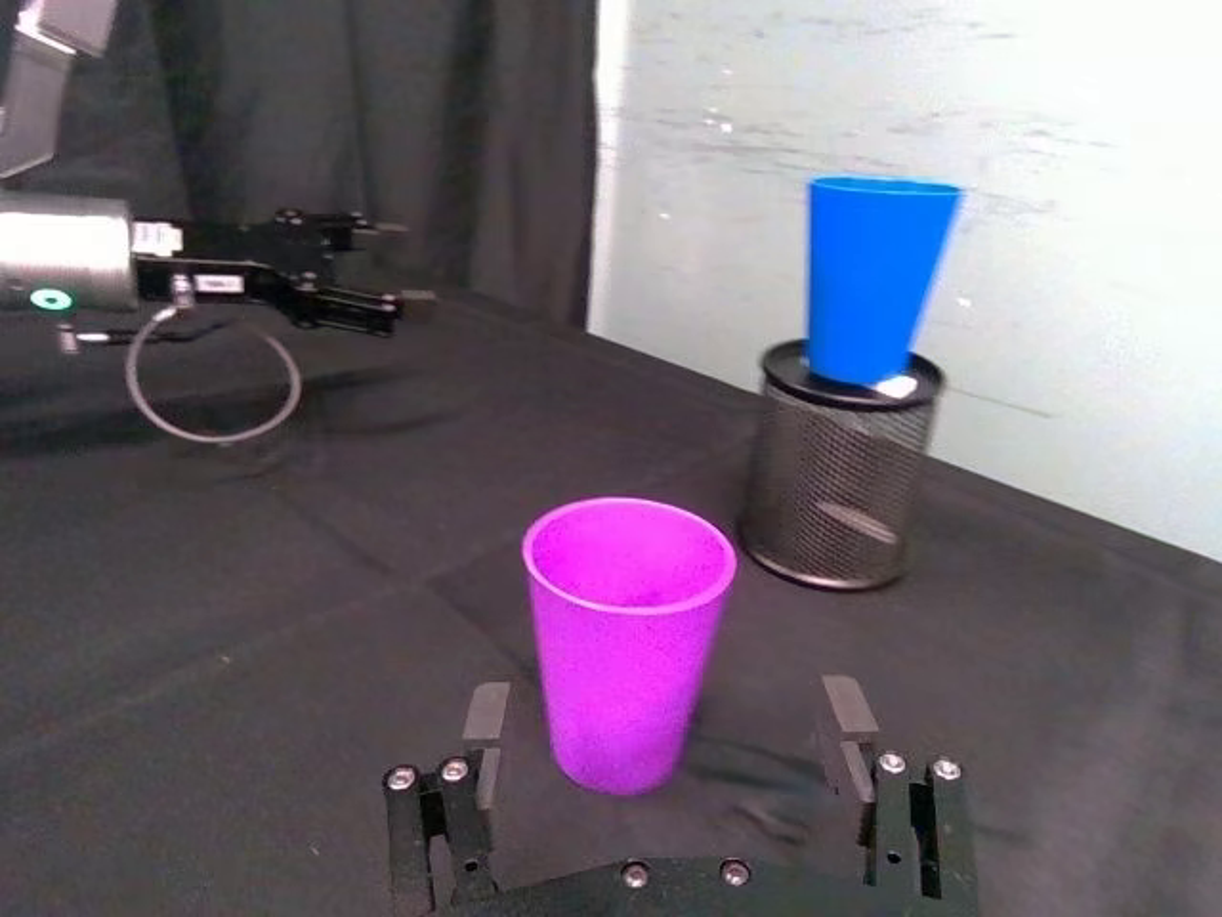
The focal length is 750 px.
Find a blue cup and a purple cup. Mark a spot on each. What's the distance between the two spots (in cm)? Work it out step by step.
Blue cup: at (881, 230), depth ≈ 29.4 cm
Purple cup: at (631, 574), depth ≈ 26.3 cm
Difference across the image ≈ 16.4 cm
Depth difference = 29.4 - 26.3 = 3.1 cm
Straight-line distance = sqrt(difference across the image^2 + depth difference^2) = sqrt(16.4^2 + 3.1^2) = 16.7 cm
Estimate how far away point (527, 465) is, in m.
0.463
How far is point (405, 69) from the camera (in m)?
0.848
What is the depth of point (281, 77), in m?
0.780
